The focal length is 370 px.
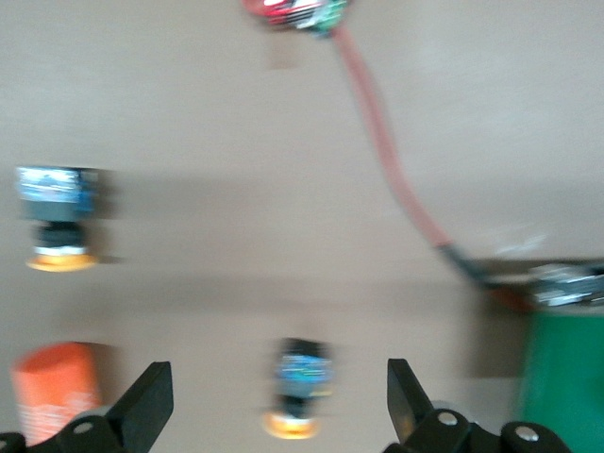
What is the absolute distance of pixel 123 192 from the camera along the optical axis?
292 mm

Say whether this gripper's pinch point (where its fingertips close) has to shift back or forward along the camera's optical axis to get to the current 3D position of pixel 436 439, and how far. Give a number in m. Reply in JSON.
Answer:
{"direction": "back", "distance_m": 0.069}

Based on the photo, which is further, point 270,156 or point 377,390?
point 377,390

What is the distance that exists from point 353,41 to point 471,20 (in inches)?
3.52

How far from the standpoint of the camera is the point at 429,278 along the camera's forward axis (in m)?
0.316

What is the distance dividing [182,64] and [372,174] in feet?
0.547

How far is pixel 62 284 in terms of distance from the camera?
30.8cm

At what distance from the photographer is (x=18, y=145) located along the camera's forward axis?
0.281 meters

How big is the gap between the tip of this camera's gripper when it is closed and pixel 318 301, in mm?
156

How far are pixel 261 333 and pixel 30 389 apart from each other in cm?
18.4

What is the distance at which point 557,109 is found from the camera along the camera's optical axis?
0.287 m

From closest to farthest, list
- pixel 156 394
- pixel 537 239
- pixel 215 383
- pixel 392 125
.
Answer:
pixel 156 394 < pixel 392 125 < pixel 537 239 < pixel 215 383

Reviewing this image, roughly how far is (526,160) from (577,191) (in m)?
0.053

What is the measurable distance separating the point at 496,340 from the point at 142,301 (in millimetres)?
317

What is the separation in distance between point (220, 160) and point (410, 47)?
168mm

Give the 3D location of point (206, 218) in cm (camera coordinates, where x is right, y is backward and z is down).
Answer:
(-8.1, -29.8, -1.0)

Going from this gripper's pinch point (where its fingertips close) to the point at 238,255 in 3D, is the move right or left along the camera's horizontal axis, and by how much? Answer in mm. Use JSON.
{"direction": "left", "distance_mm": 45}

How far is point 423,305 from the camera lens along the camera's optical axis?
0.322 m

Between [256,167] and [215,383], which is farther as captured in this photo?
[215,383]

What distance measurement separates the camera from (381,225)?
30.4 cm

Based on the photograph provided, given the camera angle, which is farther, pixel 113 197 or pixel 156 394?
pixel 113 197

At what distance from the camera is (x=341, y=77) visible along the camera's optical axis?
277 millimetres

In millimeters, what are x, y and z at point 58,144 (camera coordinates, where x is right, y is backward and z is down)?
(-192, -282, -67)

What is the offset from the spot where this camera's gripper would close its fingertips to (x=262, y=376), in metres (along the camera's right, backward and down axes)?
(-0.028, -0.170, 0.071)

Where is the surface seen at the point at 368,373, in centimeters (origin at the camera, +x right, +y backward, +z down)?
(5.9, -33.7, 13.2)

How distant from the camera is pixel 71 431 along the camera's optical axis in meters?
0.101

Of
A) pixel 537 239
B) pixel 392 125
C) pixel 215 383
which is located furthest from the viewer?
pixel 215 383
